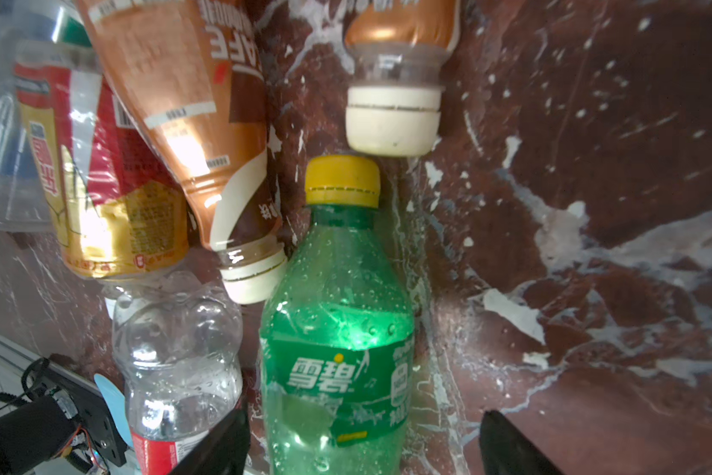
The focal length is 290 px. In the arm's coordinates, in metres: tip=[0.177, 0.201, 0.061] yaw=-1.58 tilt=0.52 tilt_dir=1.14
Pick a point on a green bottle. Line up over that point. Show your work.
Green bottle: at (338, 317)
Where the gripper would land: (358, 422)
Gap right in the image ≈ -0.011 m
Gap up in the image ≈ 0.030 m
Image right, in the arm's axes = (cos(yaw), sin(yaw)) = (cos(-1.58), sin(-1.58)) = (-0.009, -1.000)
Image up, in the arm's axes = (-sin(yaw), cos(yaw)) = (1.000, -0.009)
Move = gap right × image right + gap up × image up = -0.011 × (-0.009, -1.000) + 0.030 × (1.000, -0.009) = (0.030, 0.011) m
Goal = tip + move = (0.177, 0.201) + (0.030, 0.011) = (0.207, 0.212) m
Length of the move = √(0.030² + 0.011²) = 0.032 m
Lined up before the move (within 0.02 m)? 0.032 ≥ 0.02, so no
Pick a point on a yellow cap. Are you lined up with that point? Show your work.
Yellow cap: at (341, 178)
Where the gripper would land: (358, 422)
Gap right in the image ≈ -0.020 m
Gap up in the image ≈ 0.072 m
Image right, in the arm's axes = (cos(yaw), sin(yaw)) = (cos(-1.58), sin(-1.58)) = (-0.009, -1.000)
Image up, in the arm's axes = (-sin(yaw), cos(yaw)) = (1.000, -0.009)
Move = gap right × image right + gap up × image up = -0.020 × (-0.009, -1.000) + 0.072 × (1.000, -0.009) = (0.072, 0.019) m
Goal = tip + move = (0.177, 0.201) + (0.072, 0.019) = (0.249, 0.220) m
Length of the move = √(0.072² + 0.019²) = 0.074 m
Lined up (within 0.02 m)? 0.074 ≥ 0.02, so no
